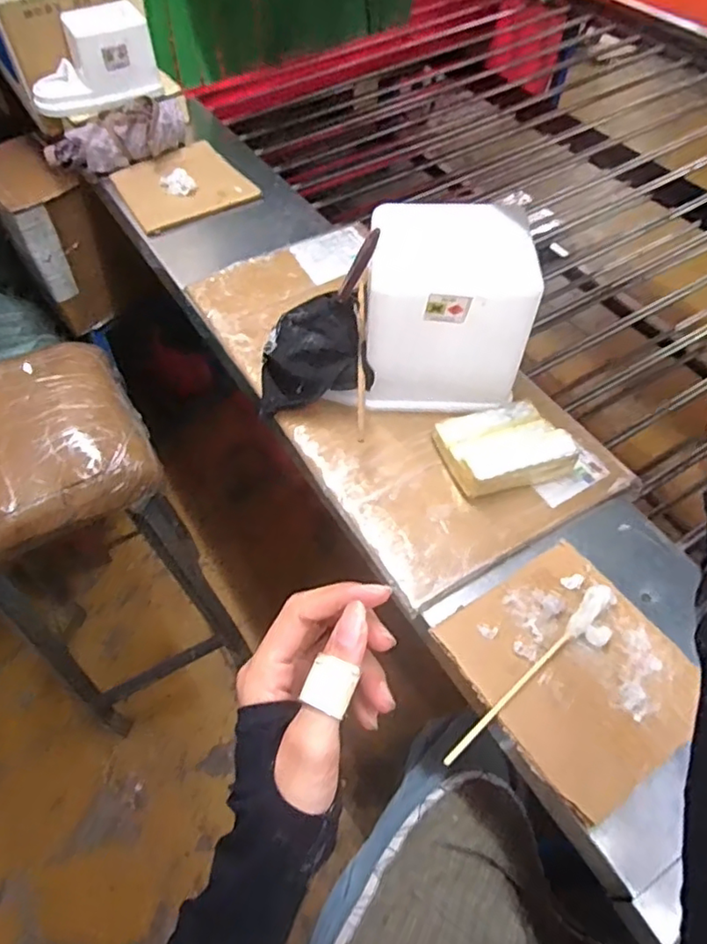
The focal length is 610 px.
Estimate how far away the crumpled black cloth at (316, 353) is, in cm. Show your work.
Edges: (312, 298), (311, 403)
Real size ≈ 11.1 cm
Size in pixels = √((312 - 311)² + (403 - 298)²) = 105 px
Depth = focal length · real size / size in pixels = 610 · 11.1 / 105 = 64.5 cm
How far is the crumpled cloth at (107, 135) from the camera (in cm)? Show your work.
Edges: (47, 163), (187, 112)
Real size ≈ 22.9 cm
Size in pixels = √((187 - 47)² + (163 - 112)²) = 149 px
Depth = focal length · real size / size in pixels = 610 · 22.9 / 149 = 93.8 cm
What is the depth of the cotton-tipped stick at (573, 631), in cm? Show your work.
Edges: (603, 584), (448, 766)
Real size ≈ 19.3 cm
Size in pixels = √((603 - 448)² + (766 - 584)²) = 239 px
Depth = focal length · real size / size in pixels = 610 · 19.3 / 239 = 49.3 cm
